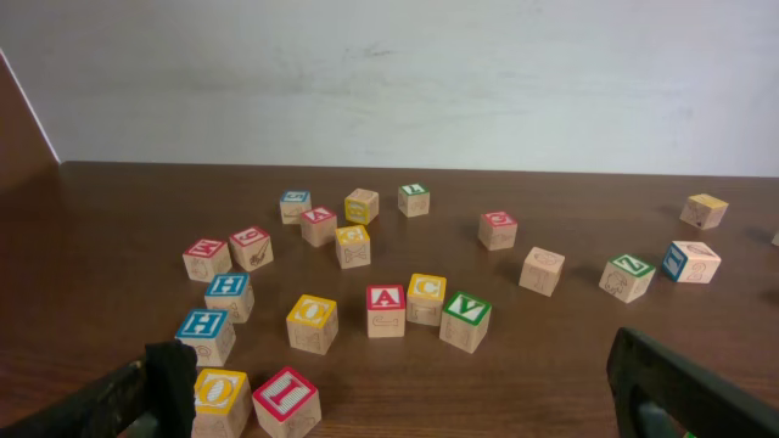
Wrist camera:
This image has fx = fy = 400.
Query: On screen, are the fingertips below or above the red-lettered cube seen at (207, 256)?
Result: below
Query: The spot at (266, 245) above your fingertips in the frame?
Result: yes
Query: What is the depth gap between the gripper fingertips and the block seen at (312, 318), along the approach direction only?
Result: 165 mm
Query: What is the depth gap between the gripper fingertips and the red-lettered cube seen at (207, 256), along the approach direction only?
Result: 242 mm
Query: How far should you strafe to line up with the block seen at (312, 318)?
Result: 58 mm to the left
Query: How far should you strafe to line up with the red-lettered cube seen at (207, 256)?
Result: 169 mm to the left
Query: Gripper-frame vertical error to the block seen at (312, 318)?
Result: 126 mm down
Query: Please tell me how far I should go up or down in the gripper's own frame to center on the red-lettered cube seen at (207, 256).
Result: 119 mm down
